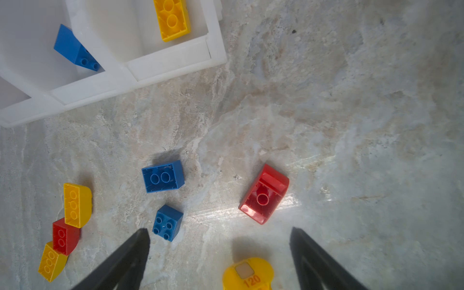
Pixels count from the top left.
How much more forward travel do the fingers need to be level with the small blue brick near (168, 220)? Tell me briefly.
Still 4 inches.
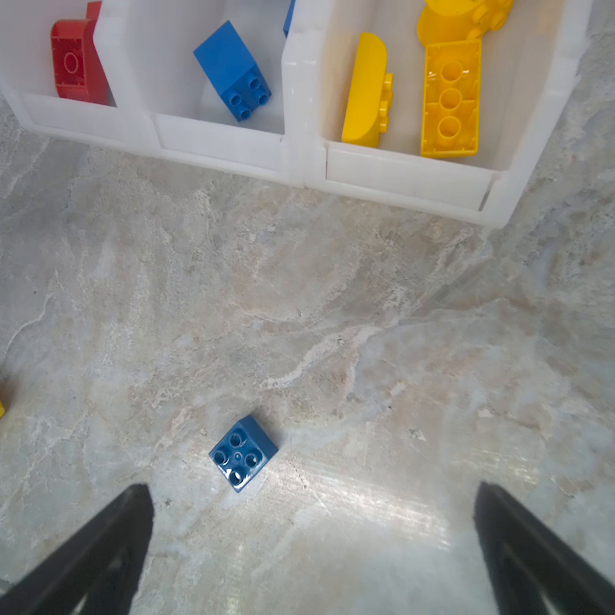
How much more forward travel do the fingers need to be level with the blue brick near (225, 58)? Tell me briefly.
Still 8 inches.
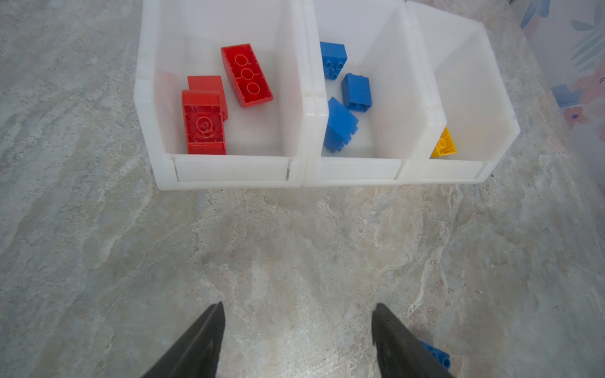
How much more forward travel do the fingers need to be level with the yellow lego near (444, 148)? Tell me briefly.
Still 8 inches.
